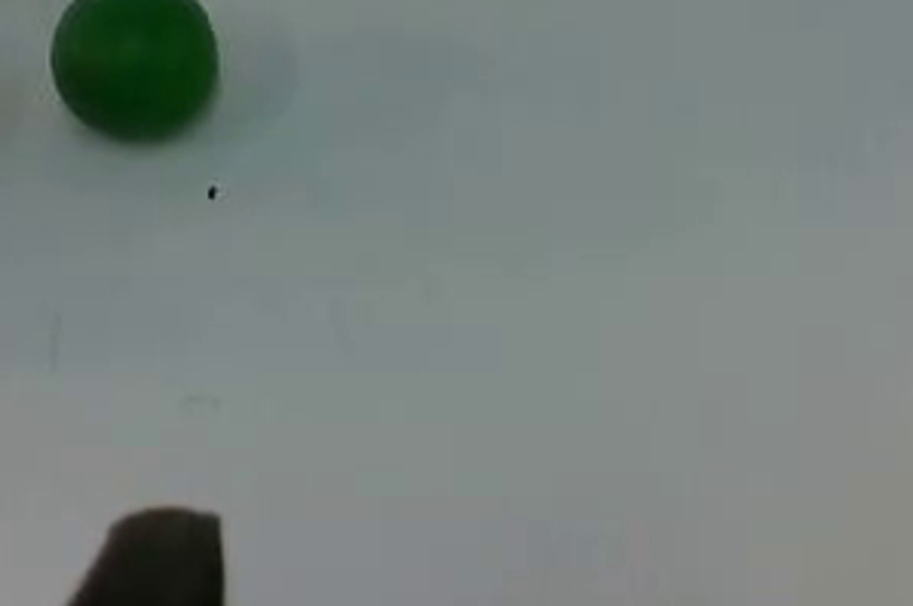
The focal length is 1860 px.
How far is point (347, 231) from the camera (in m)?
0.478
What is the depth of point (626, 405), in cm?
44.1
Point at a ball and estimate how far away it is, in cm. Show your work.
Position in the image: (133, 56)
Edges: (50, 58), (215, 58)
Size in the image = 215 - 50 = 165 px
True size ≈ 4.3 cm
Distance from the camera = focal length * true size / size in the image = 1860 * 4.3 / 165 = 48.5 cm
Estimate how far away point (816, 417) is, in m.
0.436
